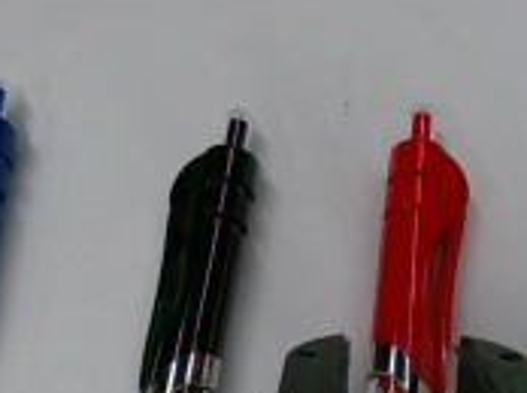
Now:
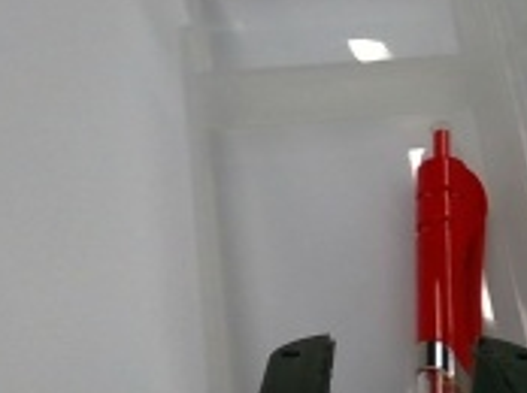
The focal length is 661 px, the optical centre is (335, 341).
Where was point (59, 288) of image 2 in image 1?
[510, 34]
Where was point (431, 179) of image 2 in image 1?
moved
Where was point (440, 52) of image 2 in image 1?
out of view
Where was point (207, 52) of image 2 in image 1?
out of view
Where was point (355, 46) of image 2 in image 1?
out of view
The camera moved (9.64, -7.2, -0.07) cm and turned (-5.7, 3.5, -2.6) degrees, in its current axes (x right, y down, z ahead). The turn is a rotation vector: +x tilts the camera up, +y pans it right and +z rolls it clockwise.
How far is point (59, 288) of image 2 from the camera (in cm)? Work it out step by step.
In image 1: (510, 34)
Lens distortion: small
Corrected for the turn = (510, 34) rotated by (5.7, -3.5, 2.6) degrees = (491, -37)
Disparity in x = 491 − 59 = 432 px
Pixels from centre = 491 − 335 = 156 px
Depth = (focal length × move right − pixels from centre × move ahead) ÷ disparity = (661 × 9.64 − 156 × (-0.07)) ÷ 432 = (6372.04 − (-10.92)) ÷ 432 = 6382.96 ÷ 432 = 14.8 cm
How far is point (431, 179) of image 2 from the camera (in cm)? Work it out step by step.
In image 1: it moved, so can't triangulate
Estimated depth ≈ 14.9 cm
